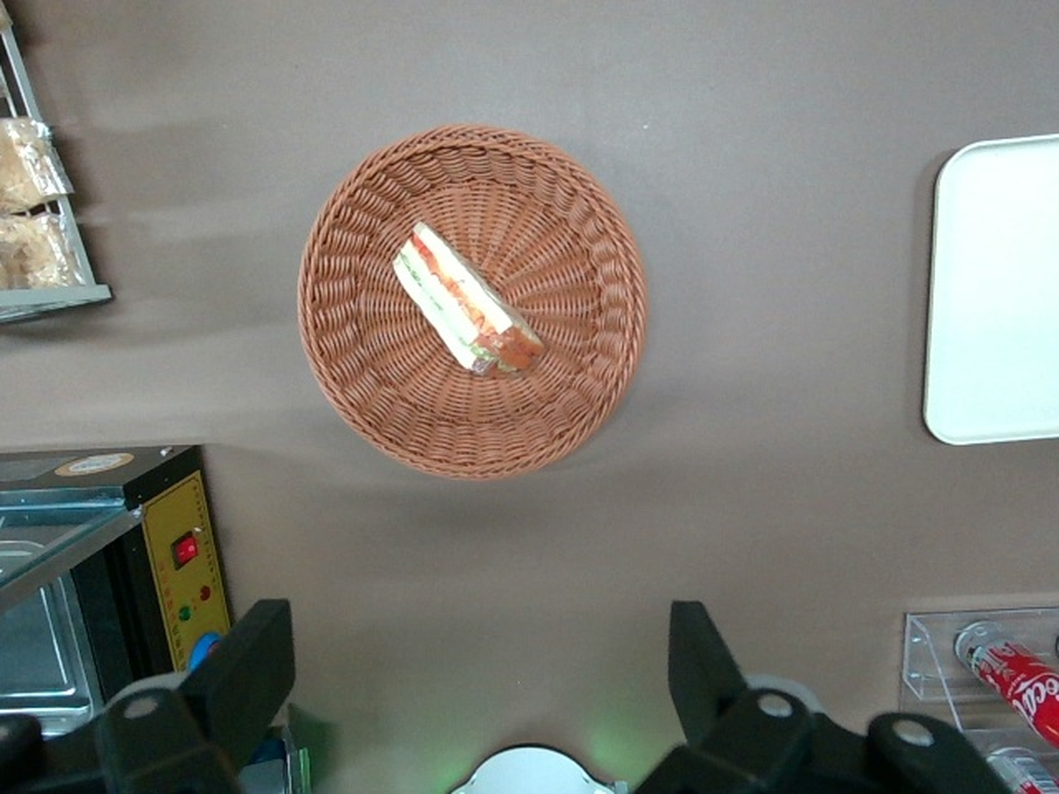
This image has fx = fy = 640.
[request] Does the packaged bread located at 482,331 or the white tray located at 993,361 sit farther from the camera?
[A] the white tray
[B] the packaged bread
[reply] [A]
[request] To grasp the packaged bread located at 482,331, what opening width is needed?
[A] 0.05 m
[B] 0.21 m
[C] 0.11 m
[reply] [A]
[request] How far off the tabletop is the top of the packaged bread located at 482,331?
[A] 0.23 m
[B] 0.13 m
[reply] [B]
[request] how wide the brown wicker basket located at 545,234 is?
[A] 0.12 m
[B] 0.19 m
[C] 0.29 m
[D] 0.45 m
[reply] [C]
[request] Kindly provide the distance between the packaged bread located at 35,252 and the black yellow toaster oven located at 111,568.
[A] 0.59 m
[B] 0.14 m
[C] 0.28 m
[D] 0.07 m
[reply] [C]
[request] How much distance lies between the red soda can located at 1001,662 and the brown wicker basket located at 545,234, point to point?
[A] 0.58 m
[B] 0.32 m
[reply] [A]
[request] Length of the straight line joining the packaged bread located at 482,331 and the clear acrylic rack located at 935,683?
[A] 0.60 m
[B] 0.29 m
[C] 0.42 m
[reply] [A]
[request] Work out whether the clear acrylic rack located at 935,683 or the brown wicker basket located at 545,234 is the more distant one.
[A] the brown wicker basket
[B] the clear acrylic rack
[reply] [B]
